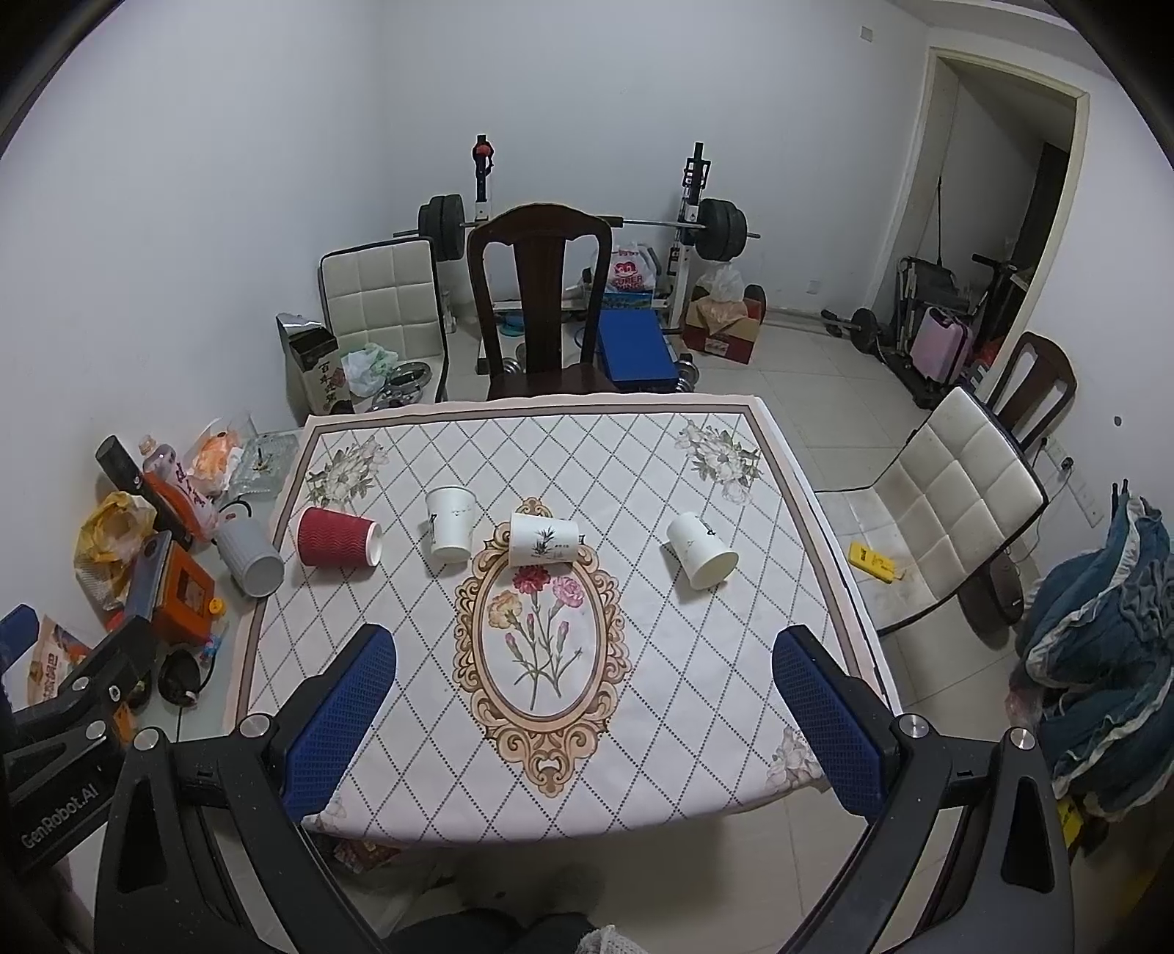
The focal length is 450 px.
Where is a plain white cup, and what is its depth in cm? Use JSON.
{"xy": [700, 551], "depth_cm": 55.0}
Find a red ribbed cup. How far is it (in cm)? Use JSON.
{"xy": [338, 537], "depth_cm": 53.1}
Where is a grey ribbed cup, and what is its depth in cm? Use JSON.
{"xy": [251, 559], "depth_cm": 48.7}
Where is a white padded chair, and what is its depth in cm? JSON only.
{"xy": [946, 514], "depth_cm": 85.5}
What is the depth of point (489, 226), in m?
1.063
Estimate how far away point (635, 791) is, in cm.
41.7
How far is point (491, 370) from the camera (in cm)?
138.7
